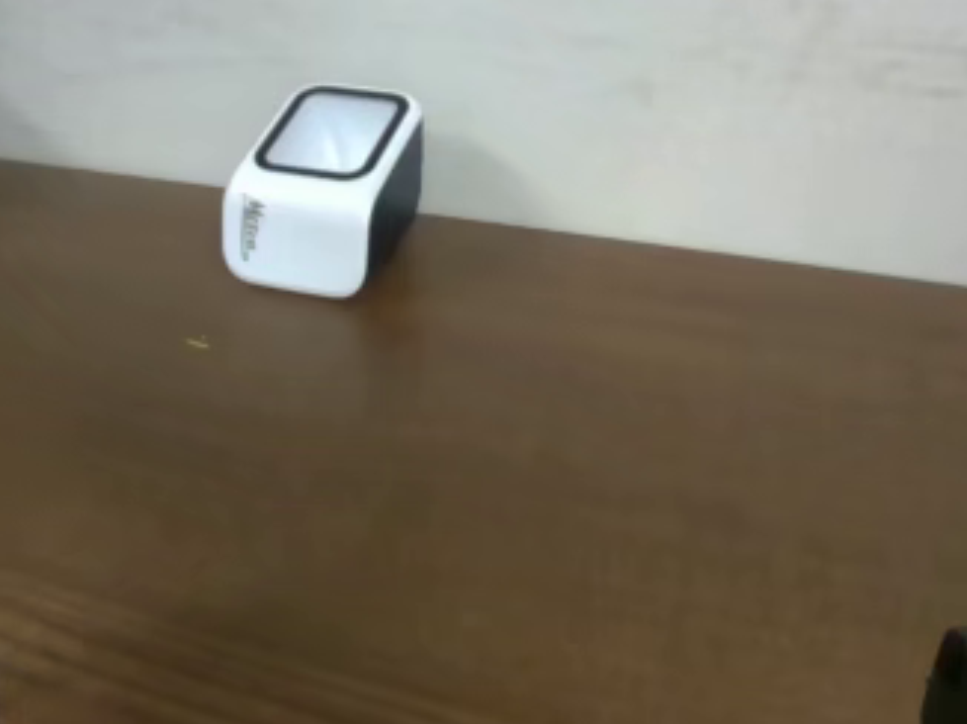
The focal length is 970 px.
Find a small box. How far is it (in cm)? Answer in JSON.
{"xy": [327, 185], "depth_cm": 53.4}
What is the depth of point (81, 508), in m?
0.385
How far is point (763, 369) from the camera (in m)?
0.490
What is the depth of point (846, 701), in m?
0.307
